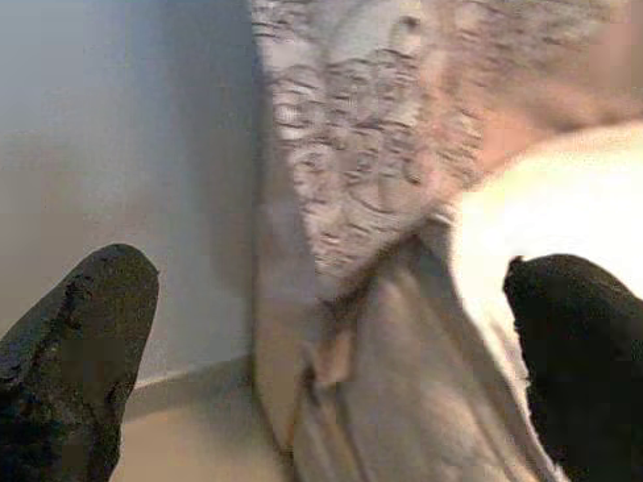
(1) How do pixel [507, 158] and pixel [348, 480] compare, which is closer to the camera?
Solution: Pixel [507, 158] is closer to the camera.
(2) Is pixel [563, 428] more distant from the camera than 2 inches? (Y/N)
Solution: Y
(3) So is pixel [88, 202] further from the camera than 10 inches, would you say? (Y/N)
Solution: Y
(4) How far is pixel [348, 401] located from pixel [507, 158]? [inches]
Solution: 10.8 inches
(5) i need the depth for pixel [348, 401]
[inches]
Solution: Depth: 20.1 inches.
(6) Compute the depth of pixel [434, 194] in camera coordinates. [inches]
Solution: Around 12.6 inches.
(7) From this vantage point, how far off is pixel [319, 38]? [inches]
Solution: Depth: 10.2 inches.
